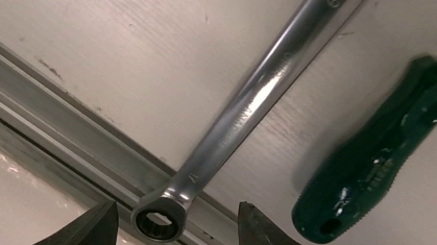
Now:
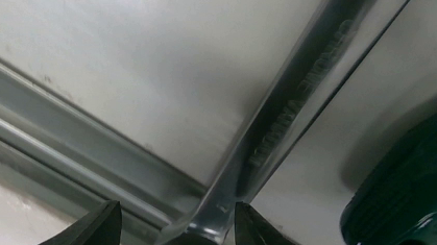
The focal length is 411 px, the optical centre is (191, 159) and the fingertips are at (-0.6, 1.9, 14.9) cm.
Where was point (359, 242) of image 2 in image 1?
[303, 226]
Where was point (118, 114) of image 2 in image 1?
[144, 133]
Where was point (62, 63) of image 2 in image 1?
[111, 98]
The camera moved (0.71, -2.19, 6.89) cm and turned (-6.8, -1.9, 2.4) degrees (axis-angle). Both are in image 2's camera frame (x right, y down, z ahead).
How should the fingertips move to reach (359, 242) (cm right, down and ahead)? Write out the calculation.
Match in image 1: (303, 226)
Lens distortion: small
Without the rotation = (303, 226) rotated by (6.8, 1.9, -2.4) degrees = (318, 172)
Parallax in y = 172 - 242 = -70 px
Pixels from centre = 172 - 159 = 13 px
Depth = (focal length * move down - pixels from centre * move ahead) / parallax = (411 * (-2.19) - 13 * 6.89) / (-70) = (-900.09 - 89.57) / (-70) = -989.66 / (-70) = 14.1 cm
Right of the camera = (x - centre x) * depth / focal length = (359 - 191) * 14.1 / 411 = 5.8 cm
Down from the camera = (y - centre y) * depth / focal length = (242 - 159) * 14.1 / 411 = 2.8 cm
From the fingertips = (right, down, depth) - fingertips = (5.8, 2.8, 14.1) - (-0.6, 1.9, 14.9) = (6.4, 0.9, -0.8) cm
Is that point where the fingertips would close? no
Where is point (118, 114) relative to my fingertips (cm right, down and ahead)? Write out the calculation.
Match in image 1: (144, 133)
Lens distortion: small
Without the rotation = (144, 133) rotated by (6.8, 1.9, -2.4) degrees = (155, 85)
Parallax in x = 155 - 118 = 37 px
Pixels from centre = 155 - 191 = -36 px
Depth = (focal length * move right - pixels from centre * move ahead) / parallax = (411 * 0.71 - (-36) * 6.89) / 37 = (291.81 - (-248.04)) / 37 = 539.85 / 37 = 14.6 cm
Right of the camera = (x - centre x) * depth / focal length = (118 - 191) * 14.6 / 411 = -2.6 cm
Down from the camera = (y - centre y) * depth / focal length = (114 - 159) * 14.6 / 411 = -1.6 cm
From the fingertips = (right, down, depth) - fingertips = (-2.6, -1.6, 14.6) - (-0.6, 1.9, 14.9) = (-2.0, -3.5, -0.3) cm
Is that point where the fingertips would close? no
